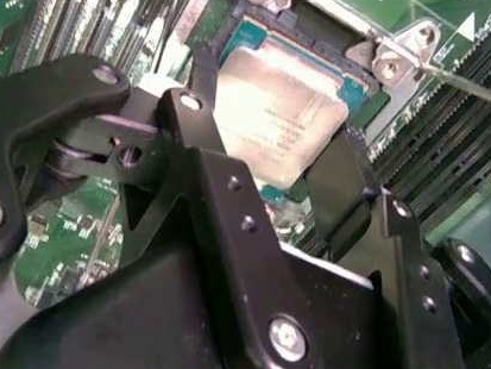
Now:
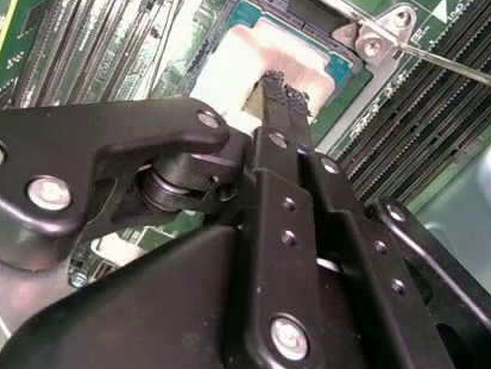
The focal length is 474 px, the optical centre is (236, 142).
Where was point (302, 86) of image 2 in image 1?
[312, 113]
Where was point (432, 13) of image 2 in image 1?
[457, 30]
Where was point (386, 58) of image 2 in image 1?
[406, 80]
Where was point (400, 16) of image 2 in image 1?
[421, 33]
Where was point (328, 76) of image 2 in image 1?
[341, 101]
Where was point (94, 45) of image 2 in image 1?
hidden
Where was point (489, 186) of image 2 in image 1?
out of view
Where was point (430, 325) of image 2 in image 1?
on the gripper
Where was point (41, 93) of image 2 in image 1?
hidden
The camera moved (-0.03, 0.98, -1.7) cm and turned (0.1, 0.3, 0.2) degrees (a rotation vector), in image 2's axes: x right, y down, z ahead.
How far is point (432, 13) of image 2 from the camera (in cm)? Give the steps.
Match in image 1: (457, 30)
Lens distortion: small
Corrected for the turn = (457, 30) rotated by (-0.1, -0.3, -0.2) degrees = (454, 30)
Disparity in x = 454 − 432 = 22 px
Pixels from centre = 454 − 236 = 218 px
Depth = (focal length × move right − pixels from centre × move ahead) / disparity = (474 × (-0.03) − 218 × (-1.7)) / 22 = (-14.22 − (-370.6)) / 22 = 356.38 / 22 = 16.2 cm
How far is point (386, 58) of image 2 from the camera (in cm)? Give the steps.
Match in image 1: (406, 80)
Lens distortion: small
Corrected for the turn = (406, 80) rotated by (-0.1, -0.3, -0.2) degrees = (403, 80)
Disparity in y = 80 − 58 = 22 px
Pixels from centre = 80 − 142 = -62 px
Depth = (focal length × move down − pixels from centre × move ahead) / disparity = (474 × 0.98 − (-62) × (-1.7)) / 22 = (464.52 − 105.4) / 22 = 359.12 / 22 = 16.3 cm
